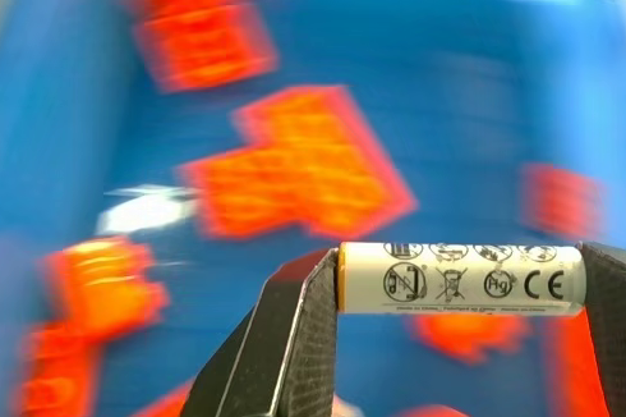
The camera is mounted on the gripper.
Question: Tell me how long the battery is, end to end. In centimetres, please. Digits only.
Answer: 5

